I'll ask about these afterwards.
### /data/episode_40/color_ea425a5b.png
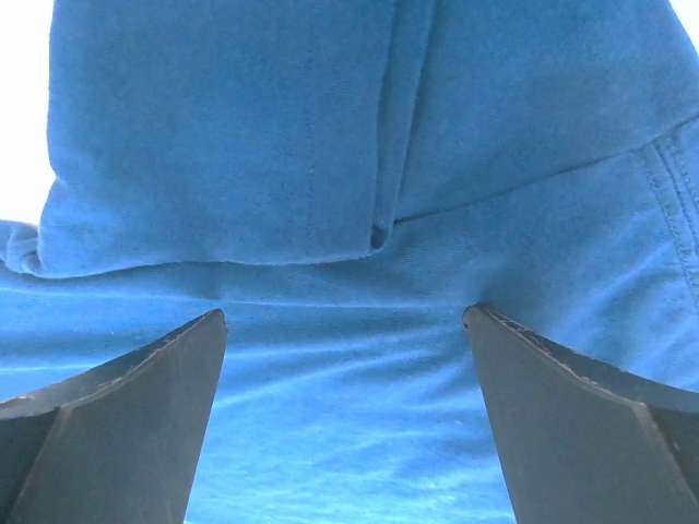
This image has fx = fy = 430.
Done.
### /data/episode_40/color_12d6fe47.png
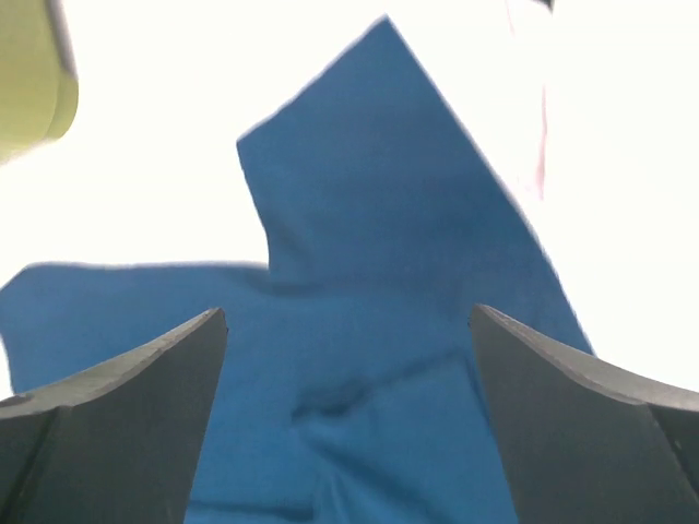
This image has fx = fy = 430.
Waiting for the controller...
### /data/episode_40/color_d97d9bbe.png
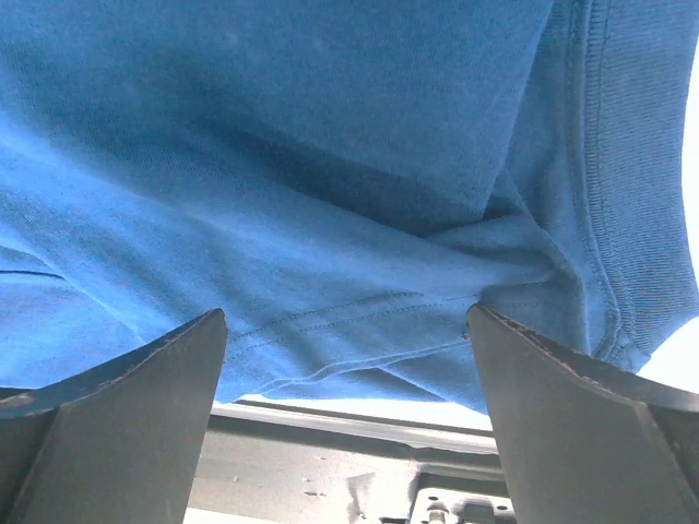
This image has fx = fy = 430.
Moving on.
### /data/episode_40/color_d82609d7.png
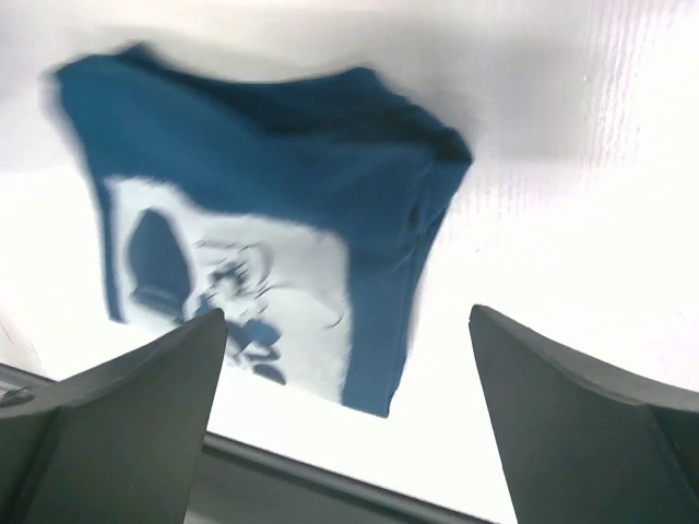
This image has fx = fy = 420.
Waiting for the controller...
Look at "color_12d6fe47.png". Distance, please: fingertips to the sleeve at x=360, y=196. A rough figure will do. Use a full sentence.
The Euclidean distance from the gripper fingertips to the sleeve at x=360, y=196 is 197 millimetres.
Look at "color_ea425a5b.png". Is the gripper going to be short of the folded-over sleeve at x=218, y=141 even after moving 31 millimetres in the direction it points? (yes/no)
no
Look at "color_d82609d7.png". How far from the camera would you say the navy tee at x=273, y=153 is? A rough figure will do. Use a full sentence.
Looking through the camera, the navy tee at x=273, y=153 is about 229 millimetres away.
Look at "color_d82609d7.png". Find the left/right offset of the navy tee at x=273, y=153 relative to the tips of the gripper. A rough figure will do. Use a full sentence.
The TCP must translate sideways to align with the navy tee at x=273, y=153, by 42 millimetres left.
